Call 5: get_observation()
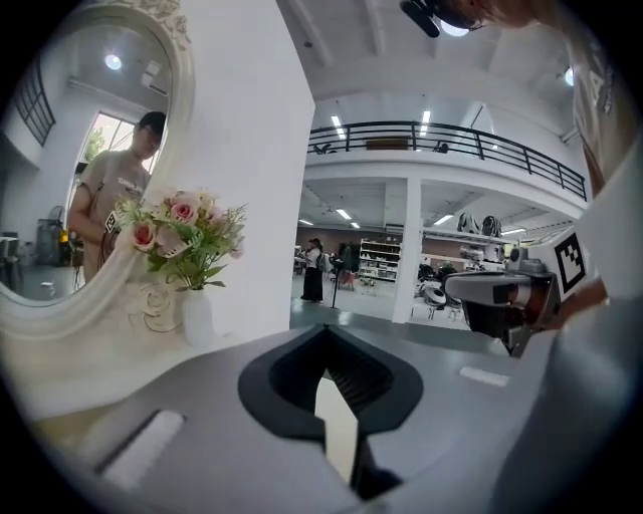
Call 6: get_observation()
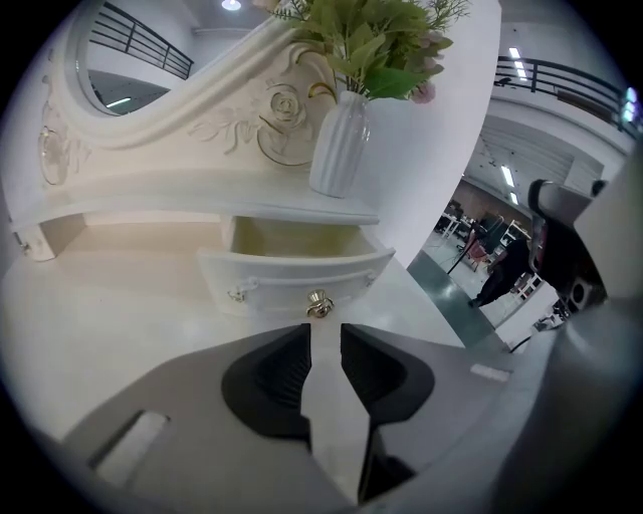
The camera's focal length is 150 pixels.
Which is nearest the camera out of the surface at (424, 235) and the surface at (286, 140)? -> The surface at (286, 140).
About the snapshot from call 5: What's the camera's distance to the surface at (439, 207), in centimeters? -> 304 cm.
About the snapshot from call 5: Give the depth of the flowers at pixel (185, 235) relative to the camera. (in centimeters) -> 17 cm.
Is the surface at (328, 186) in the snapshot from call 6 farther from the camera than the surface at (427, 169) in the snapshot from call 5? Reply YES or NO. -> NO.
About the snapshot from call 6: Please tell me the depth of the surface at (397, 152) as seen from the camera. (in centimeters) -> 28 cm.
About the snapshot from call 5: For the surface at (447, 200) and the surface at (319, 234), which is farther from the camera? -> The surface at (319, 234).
